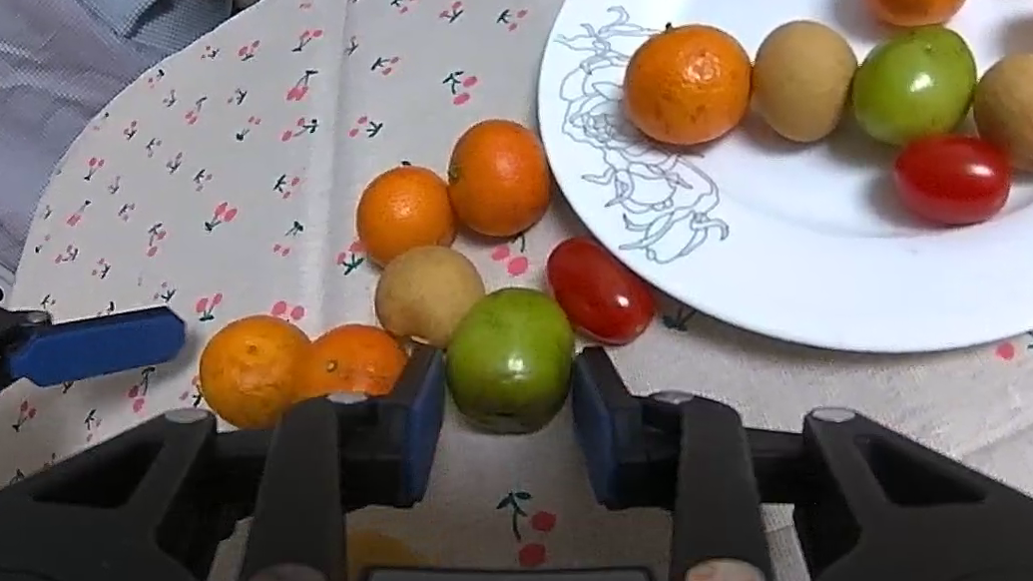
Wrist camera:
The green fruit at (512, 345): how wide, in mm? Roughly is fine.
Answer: 24 mm
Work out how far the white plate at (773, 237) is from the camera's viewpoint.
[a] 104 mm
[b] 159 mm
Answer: b
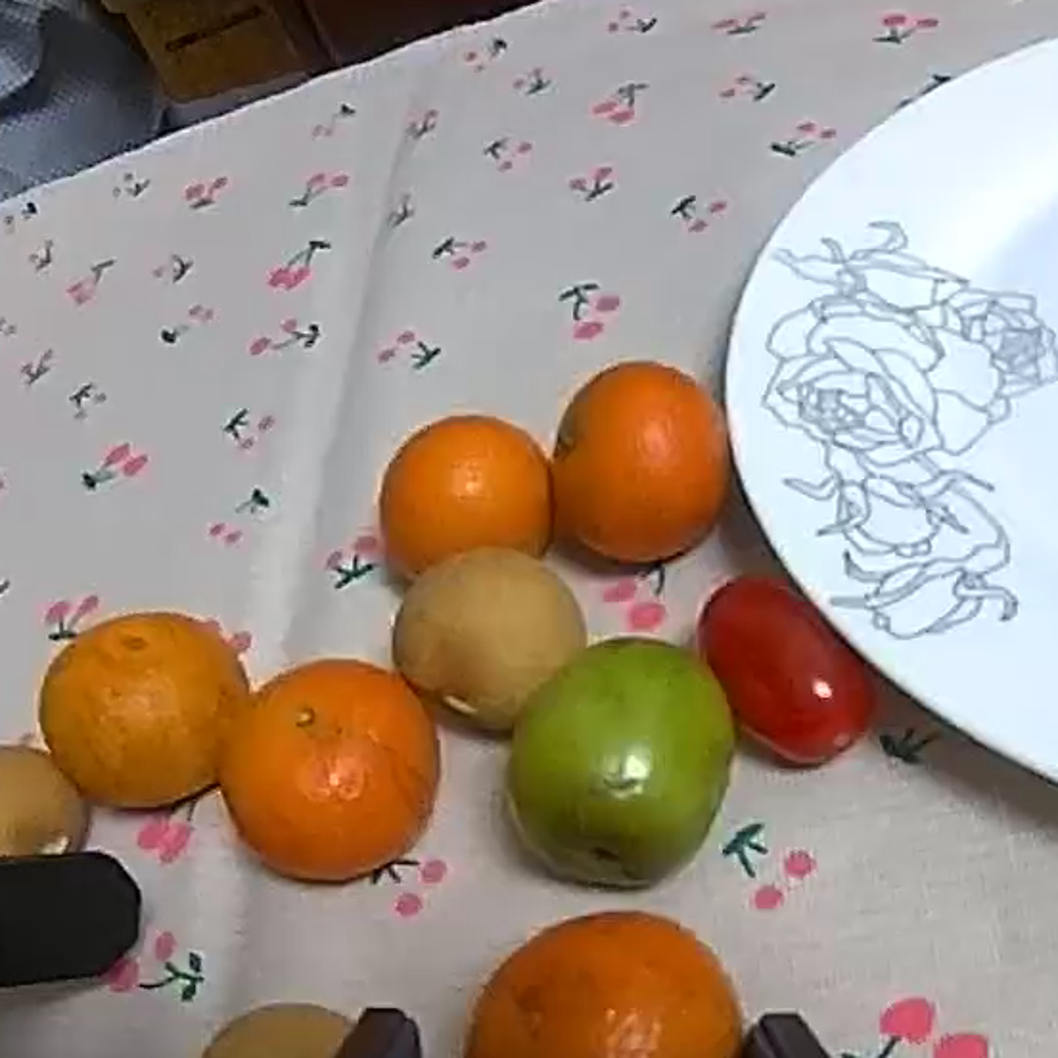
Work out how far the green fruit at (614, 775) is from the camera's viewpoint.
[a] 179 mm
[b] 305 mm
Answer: a
